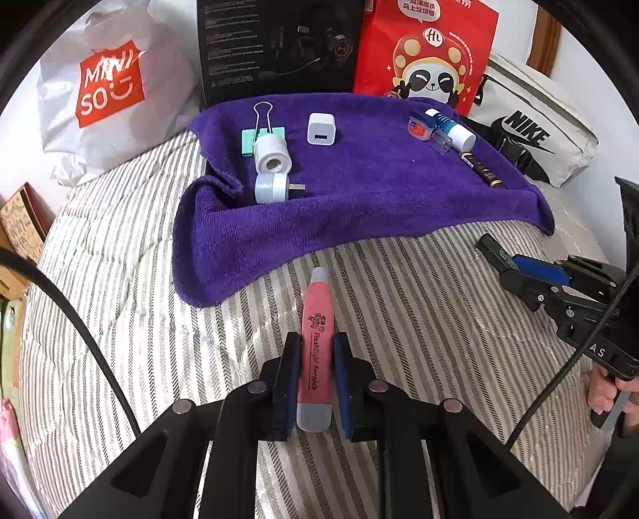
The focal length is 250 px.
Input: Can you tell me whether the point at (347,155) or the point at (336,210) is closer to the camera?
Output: the point at (336,210)
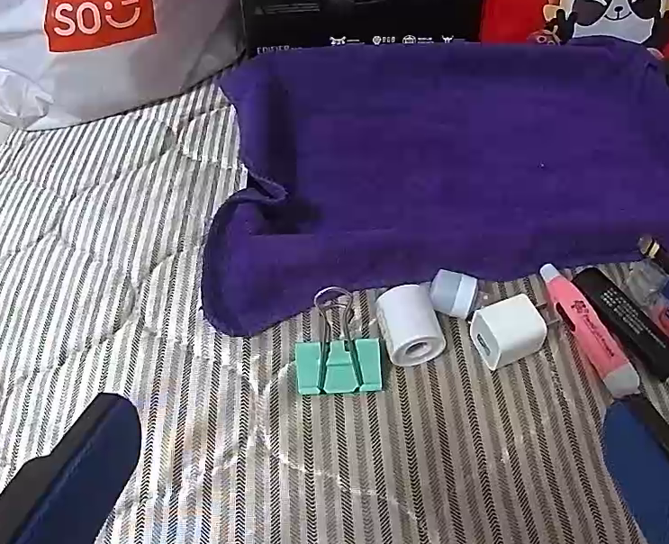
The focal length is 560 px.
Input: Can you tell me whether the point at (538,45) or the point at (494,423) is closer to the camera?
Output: the point at (494,423)
